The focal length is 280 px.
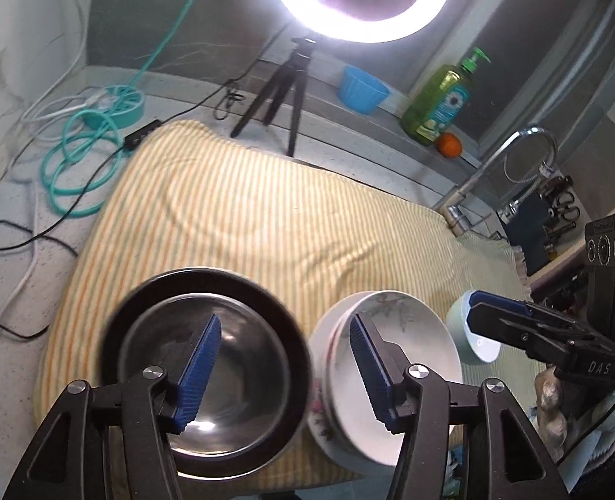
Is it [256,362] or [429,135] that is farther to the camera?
[429,135]

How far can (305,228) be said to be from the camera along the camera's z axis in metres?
0.346

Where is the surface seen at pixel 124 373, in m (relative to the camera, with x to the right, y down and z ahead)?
(-0.110, 0.077, 0.129)

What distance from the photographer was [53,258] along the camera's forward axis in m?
0.208

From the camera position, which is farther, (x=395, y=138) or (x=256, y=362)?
(x=395, y=138)

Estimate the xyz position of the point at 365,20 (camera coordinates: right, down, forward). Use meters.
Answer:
(0.090, -0.324, 0.284)

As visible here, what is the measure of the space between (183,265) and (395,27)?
1.413ft

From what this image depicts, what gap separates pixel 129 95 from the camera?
1.150ft

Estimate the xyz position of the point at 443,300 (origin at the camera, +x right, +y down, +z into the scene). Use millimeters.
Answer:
(220, 80, 400)

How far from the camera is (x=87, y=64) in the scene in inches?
12.65

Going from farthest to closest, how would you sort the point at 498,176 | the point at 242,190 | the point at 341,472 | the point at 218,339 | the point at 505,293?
the point at 498,176, the point at 505,293, the point at 242,190, the point at 341,472, the point at 218,339

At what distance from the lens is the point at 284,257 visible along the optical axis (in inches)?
12.08

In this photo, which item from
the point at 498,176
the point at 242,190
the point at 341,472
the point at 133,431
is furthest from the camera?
the point at 498,176

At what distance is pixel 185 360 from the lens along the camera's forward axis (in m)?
0.081

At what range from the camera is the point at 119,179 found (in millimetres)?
260

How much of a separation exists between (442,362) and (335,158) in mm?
422

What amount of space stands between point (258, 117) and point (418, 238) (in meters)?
0.377

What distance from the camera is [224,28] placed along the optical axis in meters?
0.345

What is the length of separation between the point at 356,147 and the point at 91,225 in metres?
0.518

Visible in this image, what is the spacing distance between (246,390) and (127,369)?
84 mm

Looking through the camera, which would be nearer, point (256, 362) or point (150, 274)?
point (256, 362)

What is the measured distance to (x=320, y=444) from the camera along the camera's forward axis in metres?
0.193

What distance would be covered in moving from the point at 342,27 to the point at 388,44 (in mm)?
293
